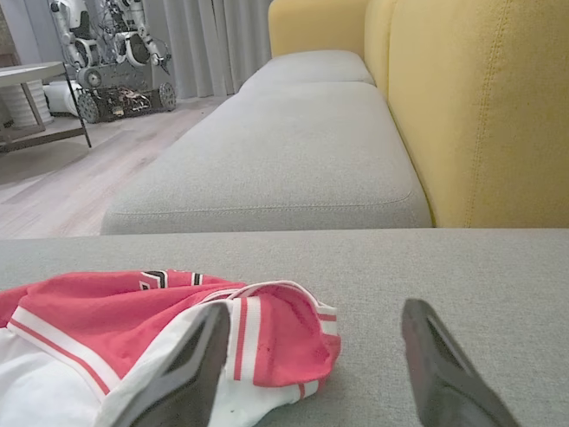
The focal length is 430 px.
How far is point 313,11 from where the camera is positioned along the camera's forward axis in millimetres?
2788

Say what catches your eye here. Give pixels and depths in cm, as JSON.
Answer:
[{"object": "garment", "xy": [84, 341], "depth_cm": 31.2}]

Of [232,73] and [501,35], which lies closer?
[501,35]

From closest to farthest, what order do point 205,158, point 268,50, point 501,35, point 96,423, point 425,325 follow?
point 425,325 < point 96,423 < point 501,35 < point 205,158 < point 268,50

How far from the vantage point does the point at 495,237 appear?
1.515 ft

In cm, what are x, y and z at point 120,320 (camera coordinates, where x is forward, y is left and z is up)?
(32.1, 12.4, -8.1)

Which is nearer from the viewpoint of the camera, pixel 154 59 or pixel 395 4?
pixel 395 4

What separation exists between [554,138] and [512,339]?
0.352 metres

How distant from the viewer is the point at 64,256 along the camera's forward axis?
0.507 m

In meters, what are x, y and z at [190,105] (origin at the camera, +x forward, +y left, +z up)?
(3.626, 0.741, 0.846)

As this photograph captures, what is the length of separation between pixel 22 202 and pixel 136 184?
136.7 cm

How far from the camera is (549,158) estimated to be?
547mm

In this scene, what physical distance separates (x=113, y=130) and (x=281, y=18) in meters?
1.303

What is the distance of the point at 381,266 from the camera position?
0.405m

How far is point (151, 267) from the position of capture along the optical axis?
446 mm

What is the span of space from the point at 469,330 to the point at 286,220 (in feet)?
1.349

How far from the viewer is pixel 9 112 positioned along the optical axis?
3.328 metres

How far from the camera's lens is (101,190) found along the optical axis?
189.3cm
